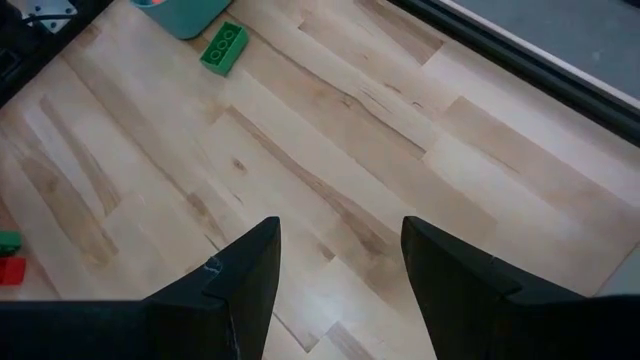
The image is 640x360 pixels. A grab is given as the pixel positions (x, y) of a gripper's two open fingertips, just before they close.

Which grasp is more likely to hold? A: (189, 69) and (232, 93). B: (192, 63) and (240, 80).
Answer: B

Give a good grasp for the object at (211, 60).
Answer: [[208, 40], [256, 54]]

